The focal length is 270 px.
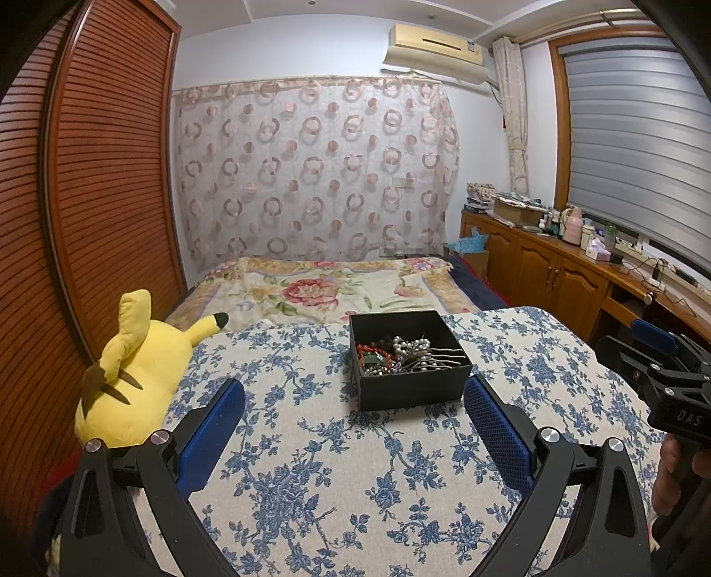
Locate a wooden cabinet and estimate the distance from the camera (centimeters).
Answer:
(556, 275), 125.7 centimeters

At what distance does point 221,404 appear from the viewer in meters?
0.089

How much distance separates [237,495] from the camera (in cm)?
19.0

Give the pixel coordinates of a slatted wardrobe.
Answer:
[89, 200]

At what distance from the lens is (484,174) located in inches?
81.63

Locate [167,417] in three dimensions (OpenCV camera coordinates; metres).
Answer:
(-0.232, 0.143, 0.258)

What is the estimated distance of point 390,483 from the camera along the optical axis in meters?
0.213

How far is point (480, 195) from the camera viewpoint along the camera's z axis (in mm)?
2006

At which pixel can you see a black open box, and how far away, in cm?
(411,390), 28.4 cm

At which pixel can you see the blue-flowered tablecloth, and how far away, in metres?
(311, 466), 0.230 metres

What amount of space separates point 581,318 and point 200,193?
106.13 inches

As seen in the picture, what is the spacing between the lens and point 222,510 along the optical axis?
17.3cm

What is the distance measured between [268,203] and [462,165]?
1655 millimetres

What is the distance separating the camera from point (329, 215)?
2.074 meters

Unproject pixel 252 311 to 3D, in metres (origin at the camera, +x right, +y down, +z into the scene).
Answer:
(-0.403, 0.036, 1.021)

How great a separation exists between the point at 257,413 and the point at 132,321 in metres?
0.401

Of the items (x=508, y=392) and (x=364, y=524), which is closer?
(x=364, y=524)

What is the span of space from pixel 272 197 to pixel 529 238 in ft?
6.081

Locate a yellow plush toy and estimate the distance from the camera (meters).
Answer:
(133, 372), 0.427 meters

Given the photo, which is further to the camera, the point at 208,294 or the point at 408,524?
the point at 208,294

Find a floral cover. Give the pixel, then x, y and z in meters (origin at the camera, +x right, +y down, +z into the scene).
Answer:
(320, 288), at (-0.159, -0.065, 1.259)

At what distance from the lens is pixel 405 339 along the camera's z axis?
39.7 centimetres

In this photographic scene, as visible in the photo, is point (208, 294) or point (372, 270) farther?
point (372, 270)
